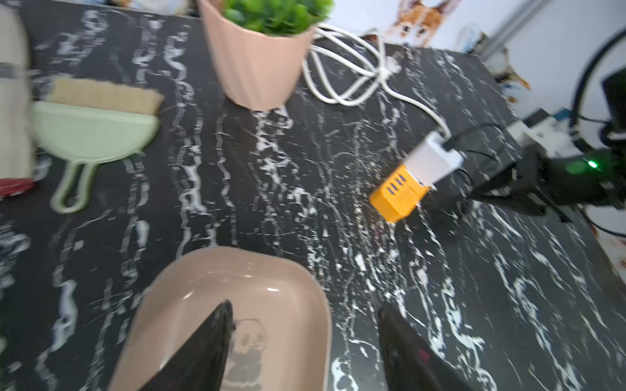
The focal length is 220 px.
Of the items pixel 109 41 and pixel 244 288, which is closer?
pixel 244 288

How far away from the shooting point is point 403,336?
7.3 centimetres

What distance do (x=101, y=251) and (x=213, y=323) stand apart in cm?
22.0

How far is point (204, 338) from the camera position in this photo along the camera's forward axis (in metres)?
0.073

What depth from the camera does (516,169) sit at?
0.927ft

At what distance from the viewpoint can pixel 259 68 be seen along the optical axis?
9.72 inches

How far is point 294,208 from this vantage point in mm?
287

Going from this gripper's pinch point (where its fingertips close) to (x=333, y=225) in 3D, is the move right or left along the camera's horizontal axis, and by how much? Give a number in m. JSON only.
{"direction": "right", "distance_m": 0.035}

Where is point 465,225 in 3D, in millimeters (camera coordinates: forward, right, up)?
(350, 254, -53)

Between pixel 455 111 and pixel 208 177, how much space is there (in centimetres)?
49.6

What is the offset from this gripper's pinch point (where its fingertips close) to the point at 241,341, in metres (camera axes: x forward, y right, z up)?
(0.119, -0.063, -0.088)

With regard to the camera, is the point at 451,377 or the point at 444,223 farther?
the point at 444,223

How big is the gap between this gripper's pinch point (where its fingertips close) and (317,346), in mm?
159

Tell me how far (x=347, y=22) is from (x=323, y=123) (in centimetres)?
26.1

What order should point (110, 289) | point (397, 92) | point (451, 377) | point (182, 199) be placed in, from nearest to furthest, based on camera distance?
point (451, 377)
point (110, 289)
point (182, 199)
point (397, 92)

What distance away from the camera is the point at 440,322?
0.917 ft

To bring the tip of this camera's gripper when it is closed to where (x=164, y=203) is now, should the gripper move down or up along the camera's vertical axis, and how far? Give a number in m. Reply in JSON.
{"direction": "up", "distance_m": 0.037}

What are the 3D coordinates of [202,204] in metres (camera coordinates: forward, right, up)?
(0.260, -0.123, -0.015)

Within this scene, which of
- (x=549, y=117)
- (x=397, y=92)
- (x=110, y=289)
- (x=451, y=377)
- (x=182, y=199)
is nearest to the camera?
(x=451, y=377)

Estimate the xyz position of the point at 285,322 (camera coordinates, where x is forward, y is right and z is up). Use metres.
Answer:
(0.231, -0.022, -0.130)

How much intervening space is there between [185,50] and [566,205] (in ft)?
1.778

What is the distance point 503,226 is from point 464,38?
477mm

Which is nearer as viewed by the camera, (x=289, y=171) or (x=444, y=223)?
(x=289, y=171)

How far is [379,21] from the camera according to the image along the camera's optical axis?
18.82 inches

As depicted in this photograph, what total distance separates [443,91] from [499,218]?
270mm

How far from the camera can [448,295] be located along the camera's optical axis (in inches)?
11.66

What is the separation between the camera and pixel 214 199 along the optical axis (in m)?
0.265
